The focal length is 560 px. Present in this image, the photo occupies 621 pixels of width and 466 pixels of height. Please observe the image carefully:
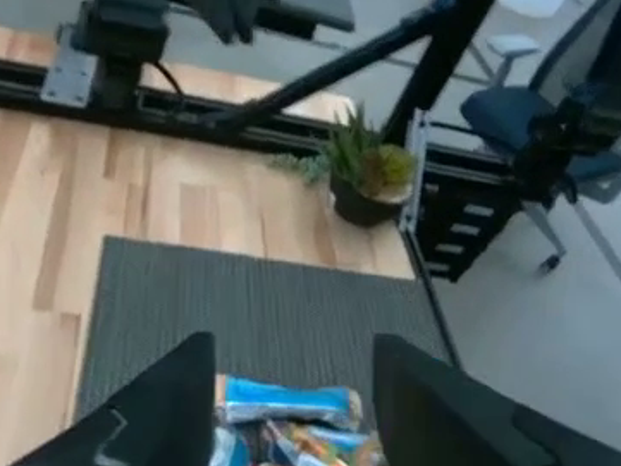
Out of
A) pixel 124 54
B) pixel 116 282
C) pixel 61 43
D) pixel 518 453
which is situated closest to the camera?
pixel 518 453

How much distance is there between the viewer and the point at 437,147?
0.853 m

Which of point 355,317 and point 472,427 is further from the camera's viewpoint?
point 355,317

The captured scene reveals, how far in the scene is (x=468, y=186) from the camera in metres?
0.827

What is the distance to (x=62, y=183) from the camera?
0.568 meters

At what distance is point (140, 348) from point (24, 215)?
186 millimetres

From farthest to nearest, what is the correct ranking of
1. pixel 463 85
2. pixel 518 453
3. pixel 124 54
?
1. pixel 463 85
2. pixel 124 54
3. pixel 518 453

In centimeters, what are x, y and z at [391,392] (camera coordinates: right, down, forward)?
(1.3, 2.7, 9.4)

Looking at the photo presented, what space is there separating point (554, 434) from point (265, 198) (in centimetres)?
60.5

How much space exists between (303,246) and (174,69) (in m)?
0.335

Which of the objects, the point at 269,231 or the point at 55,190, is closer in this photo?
the point at 55,190

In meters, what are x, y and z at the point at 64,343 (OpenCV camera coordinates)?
(-0.208, 0.093, 0.444)

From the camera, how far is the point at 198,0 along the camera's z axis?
0.754 feet

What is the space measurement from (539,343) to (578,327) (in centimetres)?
21.7

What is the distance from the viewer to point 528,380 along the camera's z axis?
1.790 metres

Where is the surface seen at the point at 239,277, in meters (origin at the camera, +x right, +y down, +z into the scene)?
(-0.074, 0.046, 0.566)

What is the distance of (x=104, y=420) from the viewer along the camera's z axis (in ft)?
0.217

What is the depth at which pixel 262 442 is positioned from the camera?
0.445 meters

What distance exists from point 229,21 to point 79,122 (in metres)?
0.493

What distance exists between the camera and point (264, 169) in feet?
2.311

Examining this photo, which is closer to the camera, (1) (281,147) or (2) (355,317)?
(2) (355,317)

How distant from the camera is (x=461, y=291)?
1.979 metres

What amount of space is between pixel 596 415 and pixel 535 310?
0.394 meters
